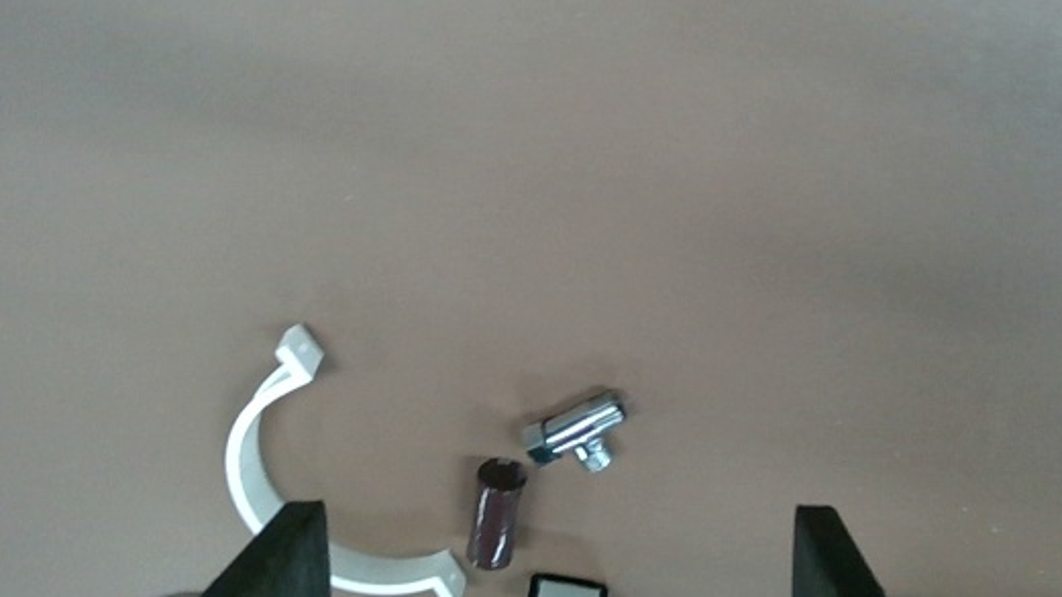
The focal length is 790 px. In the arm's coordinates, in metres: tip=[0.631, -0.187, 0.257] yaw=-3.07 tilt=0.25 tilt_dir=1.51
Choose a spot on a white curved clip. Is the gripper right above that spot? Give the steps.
White curved clip: pixel (355, 573)
Spot straight below the gripper: (605, 205)
Error right in the picture ≈ -0.161 m
Error up in the picture ≈ -0.235 m
Picture right, in the arm's axes = (cos(yaw), sin(yaw)) = (cos(-3.07), sin(-3.07)) = (-0.997, -0.072)
Picture up, in the arm's axes = (-sin(yaw), cos(yaw)) = (0.072, -0.997)
Move = error right × picture right + error up × picture up = -0.161 × (-0.997, -0.072) + (-0.235) × (0.072, -0.997) = (0.144, 0.246) m
New position = tip + move = (0.631, -0.187) + (0.144, 0.246) = (0.775, 0.059) m
Length of the move = √(0.144² + 0.246²) = 0.285 m
Lined up (within 0.02 m)? 0.285 ≥ 0.02, so no
